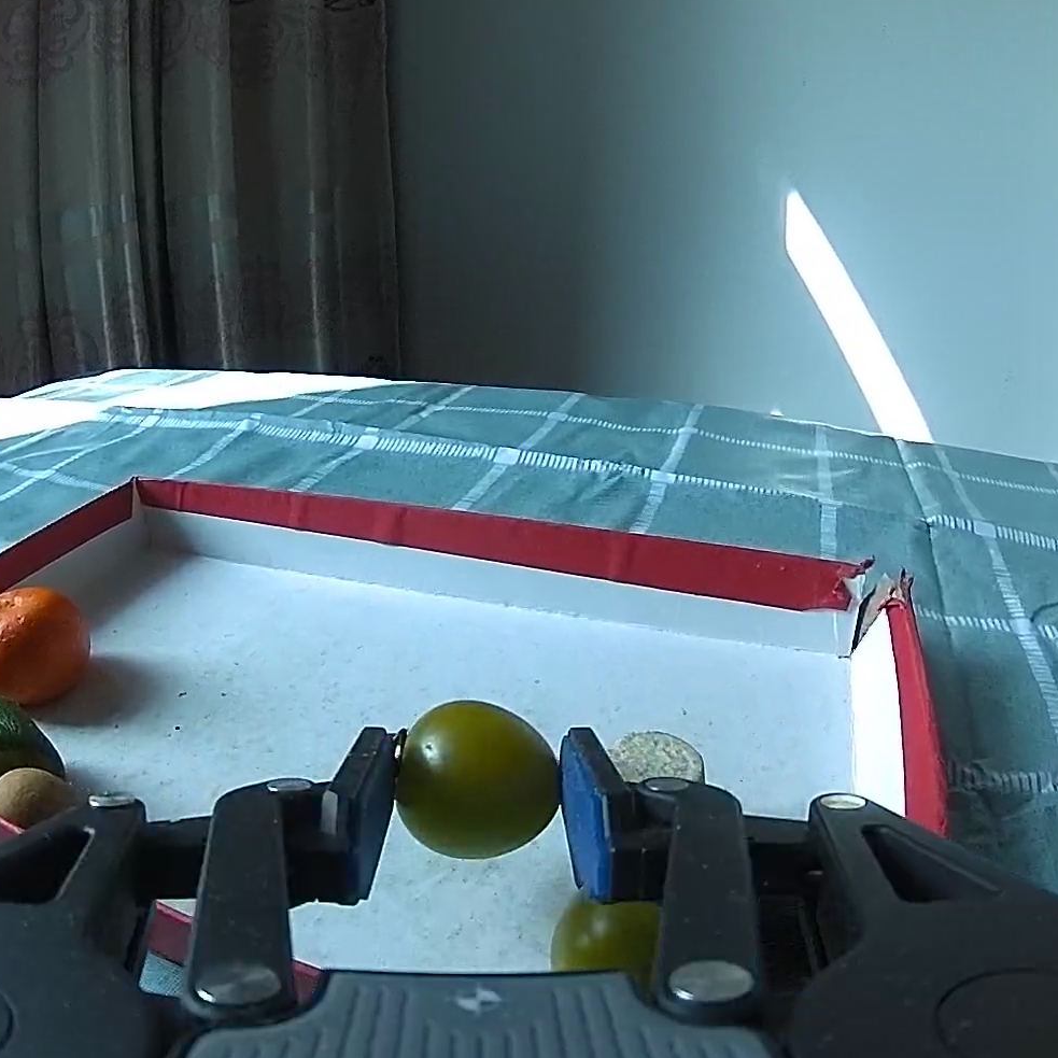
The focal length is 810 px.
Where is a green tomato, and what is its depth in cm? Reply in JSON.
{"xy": [475, 781], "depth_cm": 13.2}
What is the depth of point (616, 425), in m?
0.521
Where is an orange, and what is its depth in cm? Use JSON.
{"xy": [27, 636], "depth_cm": 23.2}
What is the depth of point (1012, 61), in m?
0.655
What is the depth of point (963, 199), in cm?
76.8
